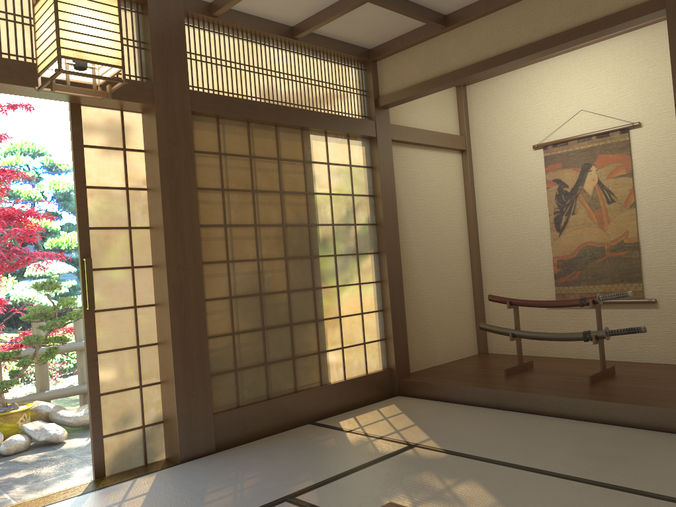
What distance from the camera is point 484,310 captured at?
6.01 metres

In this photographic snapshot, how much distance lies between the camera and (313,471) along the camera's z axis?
3.26m

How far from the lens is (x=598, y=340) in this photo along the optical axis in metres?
4.39

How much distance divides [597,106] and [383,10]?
2130 mm

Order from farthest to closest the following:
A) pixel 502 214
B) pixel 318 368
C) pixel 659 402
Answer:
pixel 502 214 → pixel 318 368 → pixel 659 402

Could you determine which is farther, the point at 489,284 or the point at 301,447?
the point at 489,284

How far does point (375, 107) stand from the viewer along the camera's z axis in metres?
5.08

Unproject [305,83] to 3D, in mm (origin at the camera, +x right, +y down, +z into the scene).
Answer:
(-256, -1351, 4673)

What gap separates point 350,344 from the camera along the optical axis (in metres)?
4.80

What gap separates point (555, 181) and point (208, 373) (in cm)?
357

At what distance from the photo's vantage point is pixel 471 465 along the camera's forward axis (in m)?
3.16

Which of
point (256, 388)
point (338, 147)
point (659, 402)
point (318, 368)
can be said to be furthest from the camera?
point (338, 147)

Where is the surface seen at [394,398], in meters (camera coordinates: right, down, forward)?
(0.47, 1.21, 4.89)

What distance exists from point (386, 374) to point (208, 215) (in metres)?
2.10

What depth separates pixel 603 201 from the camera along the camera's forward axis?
509 cm

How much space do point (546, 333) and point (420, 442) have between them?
164cm

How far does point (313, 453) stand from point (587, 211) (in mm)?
3273

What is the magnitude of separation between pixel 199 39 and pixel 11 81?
1.32 meters

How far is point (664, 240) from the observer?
15.6 ft

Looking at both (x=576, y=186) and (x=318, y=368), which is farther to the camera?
(x=576, y=186)

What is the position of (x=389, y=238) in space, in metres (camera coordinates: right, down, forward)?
(0.45, -0.13, 5.09)

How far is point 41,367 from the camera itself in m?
5.66

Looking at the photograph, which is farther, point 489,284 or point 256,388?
point 489,284
